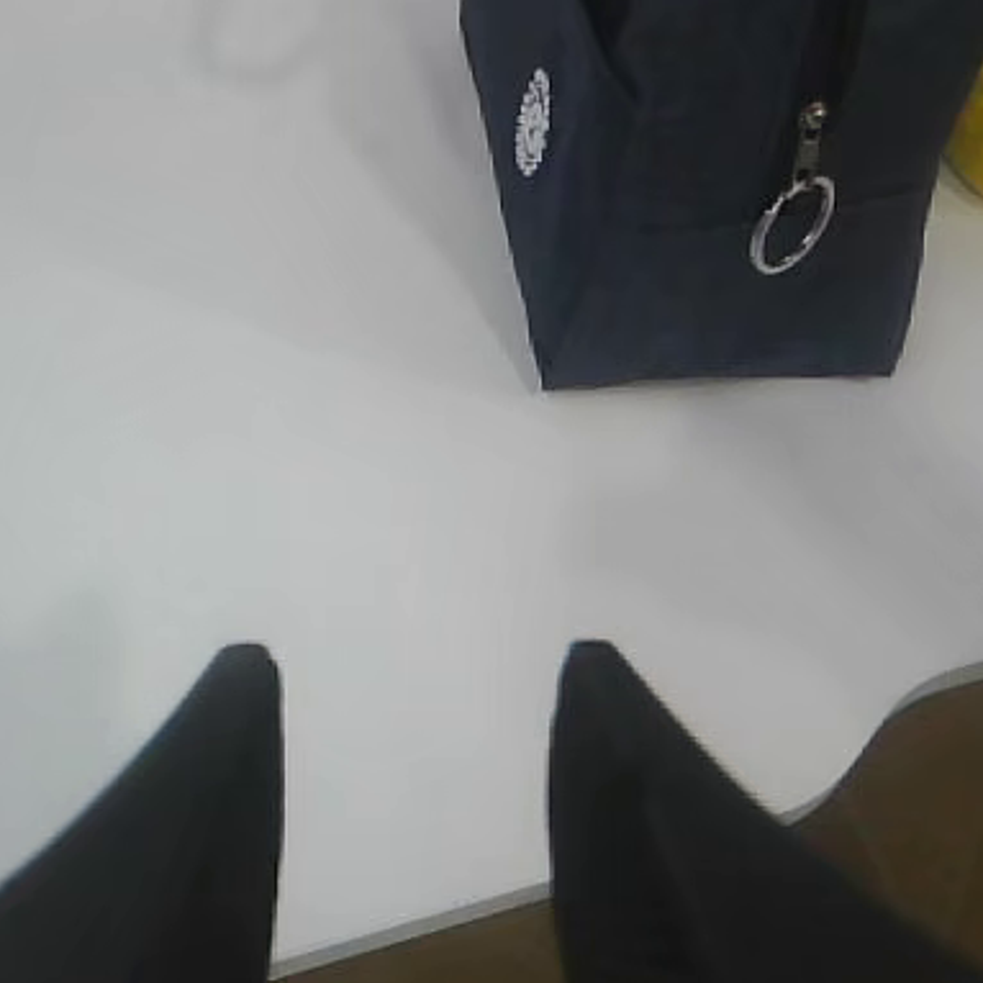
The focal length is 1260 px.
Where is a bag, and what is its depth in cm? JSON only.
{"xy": [730, 24], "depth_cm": 30.8}
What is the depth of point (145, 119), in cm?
51.5
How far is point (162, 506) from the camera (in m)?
0.403
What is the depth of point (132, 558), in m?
0.392
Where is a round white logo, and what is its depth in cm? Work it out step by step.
Location: (535, 106)
Edge pixels: (533, 73), (533, 173)
Size in pixels = 173 - 73 = 100 px
Actual size ≈ 3.3 cm
Depth = focal length · actual size / size in pixels = 1260 · 3.3 / 100 = 41.6 cm
